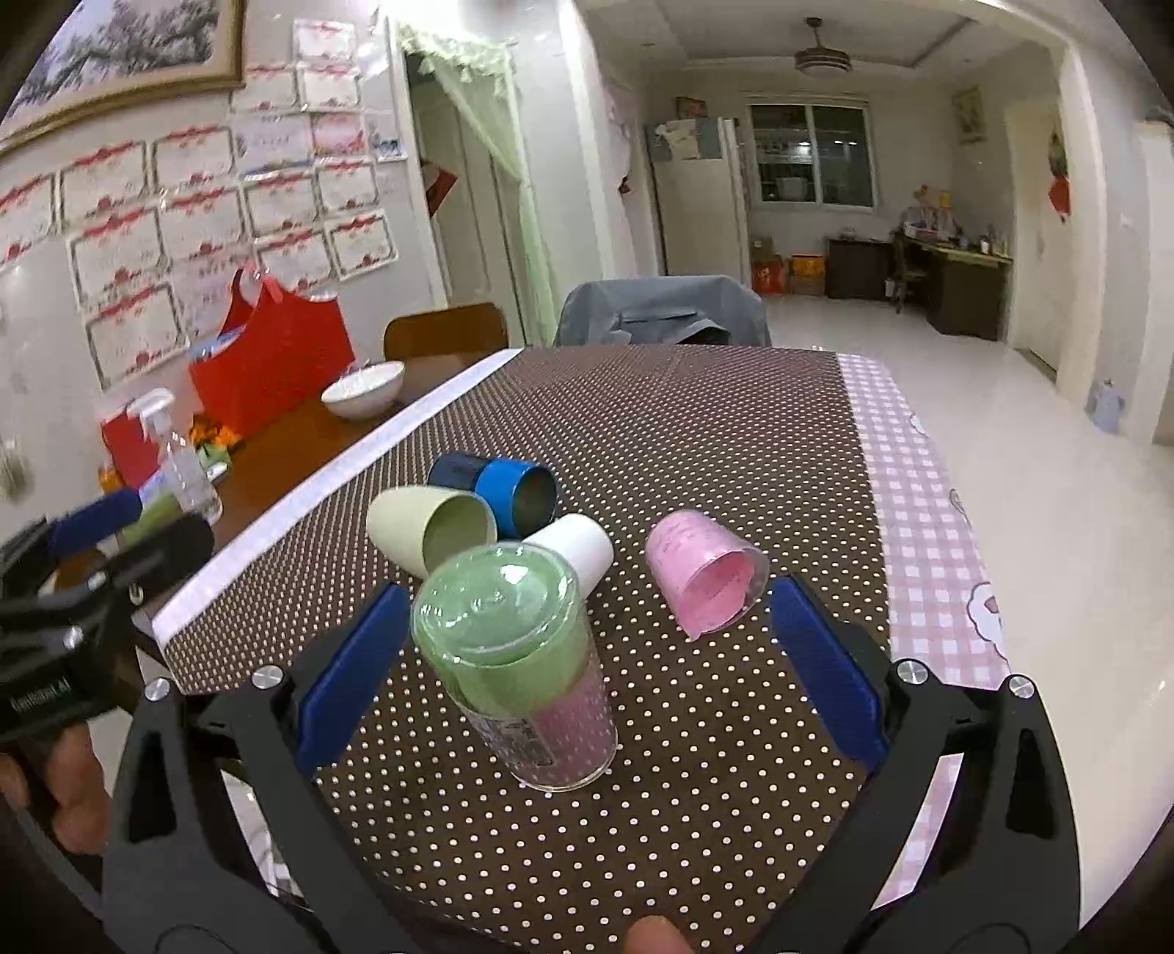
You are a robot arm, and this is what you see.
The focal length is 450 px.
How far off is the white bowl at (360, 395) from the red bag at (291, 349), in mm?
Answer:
384 mm
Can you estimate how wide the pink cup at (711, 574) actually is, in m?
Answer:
0.059 m
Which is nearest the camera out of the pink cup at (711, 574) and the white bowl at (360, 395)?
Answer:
The pink cup
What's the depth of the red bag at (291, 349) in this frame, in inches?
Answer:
34.3 in
